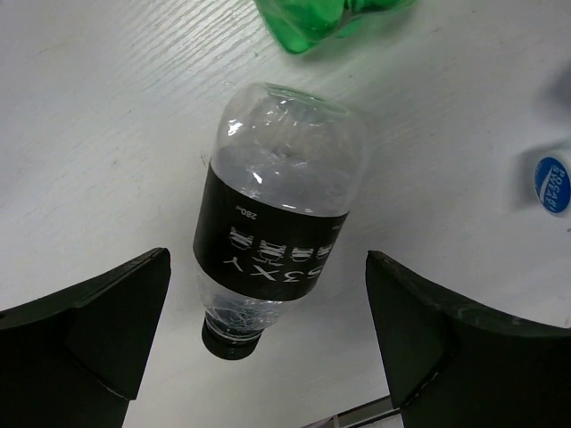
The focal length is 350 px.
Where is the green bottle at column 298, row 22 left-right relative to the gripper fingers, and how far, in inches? Something like 0.5 in right.
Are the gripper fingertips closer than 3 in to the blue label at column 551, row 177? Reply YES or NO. NO
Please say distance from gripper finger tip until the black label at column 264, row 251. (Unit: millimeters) Distance is 18 mm.
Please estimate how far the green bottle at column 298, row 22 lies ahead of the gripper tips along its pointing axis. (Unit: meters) Looks like 0.052 m.
